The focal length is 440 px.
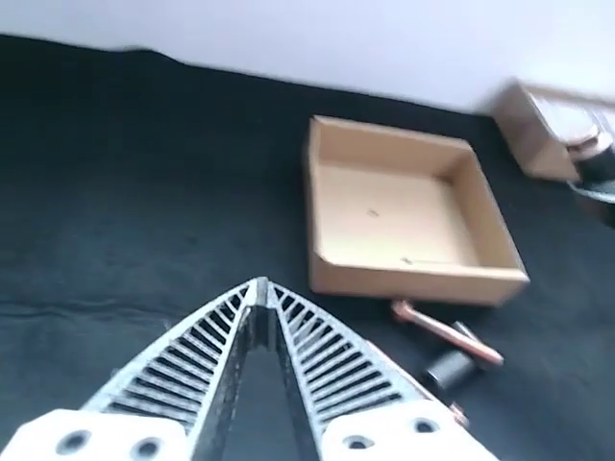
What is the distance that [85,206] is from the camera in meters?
0.280

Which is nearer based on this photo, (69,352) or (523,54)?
(69,352)

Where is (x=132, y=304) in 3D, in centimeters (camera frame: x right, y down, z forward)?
(-9.2, 4.5, 24.4)

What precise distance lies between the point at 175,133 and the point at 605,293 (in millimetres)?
365

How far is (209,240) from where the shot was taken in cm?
28.7

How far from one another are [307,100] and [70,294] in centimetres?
27.5

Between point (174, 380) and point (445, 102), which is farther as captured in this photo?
point (445, 102)

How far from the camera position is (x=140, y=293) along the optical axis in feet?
0.823

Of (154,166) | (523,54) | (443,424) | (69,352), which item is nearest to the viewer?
(443,424)

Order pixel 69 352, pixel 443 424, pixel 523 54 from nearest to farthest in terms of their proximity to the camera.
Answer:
pixel 443 424 < pixel 69 352 < pixel 523 54

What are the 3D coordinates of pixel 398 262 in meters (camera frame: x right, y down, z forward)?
(0.074, 0.028, 0.321)

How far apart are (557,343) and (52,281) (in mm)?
327

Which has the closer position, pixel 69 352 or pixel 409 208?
pixel 69 352

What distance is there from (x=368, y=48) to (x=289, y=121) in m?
0.110

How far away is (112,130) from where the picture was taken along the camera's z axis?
329 millimetres

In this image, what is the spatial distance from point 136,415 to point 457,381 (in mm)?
236

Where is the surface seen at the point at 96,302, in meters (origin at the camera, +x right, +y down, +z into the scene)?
(-0.110, 0.043, 0.240)

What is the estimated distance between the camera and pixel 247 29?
0.397m

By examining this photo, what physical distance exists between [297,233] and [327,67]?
20.4 centimetres

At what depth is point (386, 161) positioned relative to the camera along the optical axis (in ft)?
1.238

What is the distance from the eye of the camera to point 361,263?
0.266m

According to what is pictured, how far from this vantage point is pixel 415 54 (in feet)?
1.406

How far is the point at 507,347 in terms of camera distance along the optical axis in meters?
0.295
